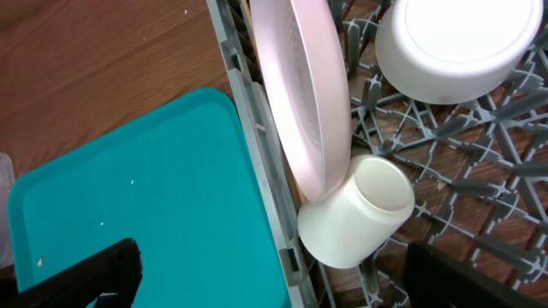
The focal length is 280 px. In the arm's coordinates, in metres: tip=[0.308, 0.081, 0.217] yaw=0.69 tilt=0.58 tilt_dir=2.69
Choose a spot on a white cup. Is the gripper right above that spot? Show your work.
White cup: at (360, 214)
Going straight down, the gripper lands at: (314, 212)
Offset right in the picture: about 0.034 m
Offset up in the picture: about 0.002 m
Picture right, in the arm's axes = (cos(yaw), sin(yaw)) = (cos(0.69), sin(0.69)) = (0.771, 0.637)
Picture up, in the arm's axes = (-sin(yaw), cos(yaw)) = (-0.637, 0.771)
Move = offset right * picture right + offset up * picture up = 0.034 * (0.771, 0.637) + 0.002 * (-0.637, 0.771) = (0.025, 0.023) m
New position = tip + move = (0.308, 0.081) + (0.025, 0.023) = (0.333, 0.104) m
Length of the move = sqrt(0.025^2 + 0.023^2) = 0.034 m
Lined up (within 0.02 m)? 0.034 >= 0.02, so no
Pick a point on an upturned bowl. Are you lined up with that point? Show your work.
Upturned bowl: at (454, 43)
Going straight down, the gripper lands at: (314, 212)
Offset right in the picture: about 0.104 m
Offset up in the picture: about 0.126 m
Picture right, in the arm's axes = (cos(yaw), sin(yaw)) = (cos(0.69), sin(0.69)) = (0.771, 0.637)
Picture up, in the arm's axes = (-sin(yaw), cos(yaw)) = (-0.637, 0.771)
Move = offset right * picture right + offset up * picture up = 0.104 * (0.771, 0.637) + 0.126 * (-0.637, 0.771) = (0.000, 0.163) m
New position = tip + move = (0.308, 0.081) + (0.000, 0.163) = (0.308, 0.244) m
Length of the move = sqrt(0.000^2 + 0.163^2) = 0.163 m
Lined up (within 0.02 m)? 0.163 >= 0.02, so no
